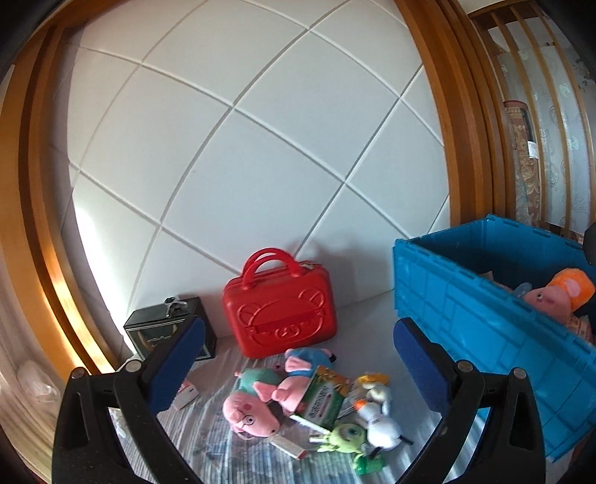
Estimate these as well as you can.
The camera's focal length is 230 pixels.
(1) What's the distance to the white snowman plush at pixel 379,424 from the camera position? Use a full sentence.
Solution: The white snowman plush at pixel 379,424 lies at roughly 12.2 inches from the camera.
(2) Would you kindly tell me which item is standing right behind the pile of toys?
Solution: A red case with a handle
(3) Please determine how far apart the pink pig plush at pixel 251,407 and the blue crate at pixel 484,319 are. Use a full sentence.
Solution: The pink pig plush at pixel 251,407 and the blue crate at pixel 484,319 sit about 18.0 inches from each other.
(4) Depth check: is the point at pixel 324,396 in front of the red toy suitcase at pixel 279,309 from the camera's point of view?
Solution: Yes.
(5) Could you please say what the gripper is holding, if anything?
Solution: Nothing
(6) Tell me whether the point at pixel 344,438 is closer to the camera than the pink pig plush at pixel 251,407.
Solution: Yes.
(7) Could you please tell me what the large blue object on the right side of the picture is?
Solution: It is a blue plastic storage bin.
